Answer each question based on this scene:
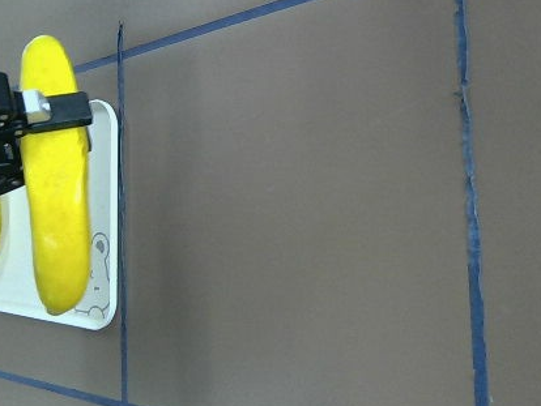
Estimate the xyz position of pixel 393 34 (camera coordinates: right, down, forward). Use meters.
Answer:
(0.099, -0.135, 0.479)

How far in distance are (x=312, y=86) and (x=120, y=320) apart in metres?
0.354

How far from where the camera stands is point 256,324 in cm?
56.7

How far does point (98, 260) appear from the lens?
2.342 ft

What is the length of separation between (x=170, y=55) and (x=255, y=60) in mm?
121

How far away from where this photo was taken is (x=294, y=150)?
54.0cm

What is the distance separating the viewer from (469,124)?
44.3 cm

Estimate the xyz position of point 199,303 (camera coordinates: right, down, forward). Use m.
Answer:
(-0.072, 0.101, 0.615)

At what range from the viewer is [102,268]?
709 millimetres

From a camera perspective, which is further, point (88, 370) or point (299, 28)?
point (88, 370)

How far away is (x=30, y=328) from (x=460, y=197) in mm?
606

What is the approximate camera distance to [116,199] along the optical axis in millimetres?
692

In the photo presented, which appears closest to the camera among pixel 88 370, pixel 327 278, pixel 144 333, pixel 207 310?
pixel 327 278

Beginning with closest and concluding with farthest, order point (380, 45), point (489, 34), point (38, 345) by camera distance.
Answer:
point (489, 34)
point (380, 45)
point (38, 345)

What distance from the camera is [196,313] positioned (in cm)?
61.6

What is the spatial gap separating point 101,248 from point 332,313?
1.049ft

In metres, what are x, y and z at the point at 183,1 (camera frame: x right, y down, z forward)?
(-0.092, -0.214, 0.629)

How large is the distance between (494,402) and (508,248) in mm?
109

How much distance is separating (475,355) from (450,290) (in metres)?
0.048

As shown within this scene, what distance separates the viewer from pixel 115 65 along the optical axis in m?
0.700

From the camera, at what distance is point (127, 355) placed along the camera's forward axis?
0.684 meters

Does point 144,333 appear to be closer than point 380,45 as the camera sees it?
No

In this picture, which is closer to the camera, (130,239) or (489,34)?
(489,34)
